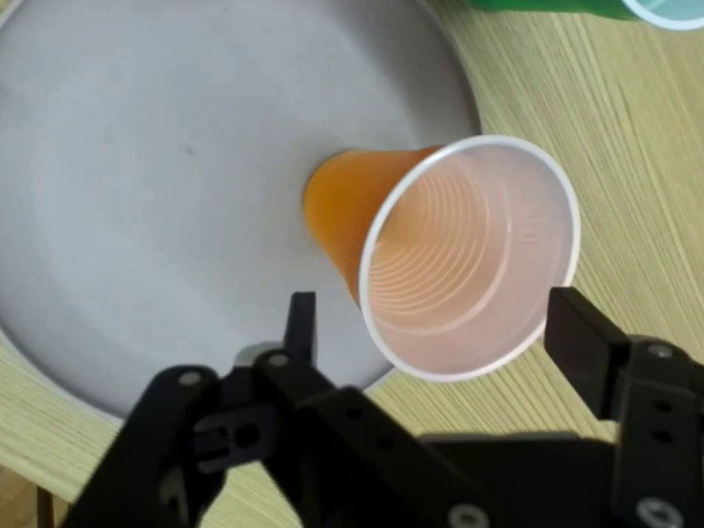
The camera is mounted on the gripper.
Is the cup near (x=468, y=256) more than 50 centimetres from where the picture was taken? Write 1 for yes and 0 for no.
0
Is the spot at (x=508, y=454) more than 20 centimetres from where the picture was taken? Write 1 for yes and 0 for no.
0
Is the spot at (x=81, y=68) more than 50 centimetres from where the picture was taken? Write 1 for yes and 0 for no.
0
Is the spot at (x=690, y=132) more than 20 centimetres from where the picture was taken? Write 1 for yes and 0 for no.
1
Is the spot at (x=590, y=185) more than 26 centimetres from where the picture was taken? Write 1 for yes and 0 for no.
1
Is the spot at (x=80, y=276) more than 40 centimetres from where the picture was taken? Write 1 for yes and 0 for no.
0
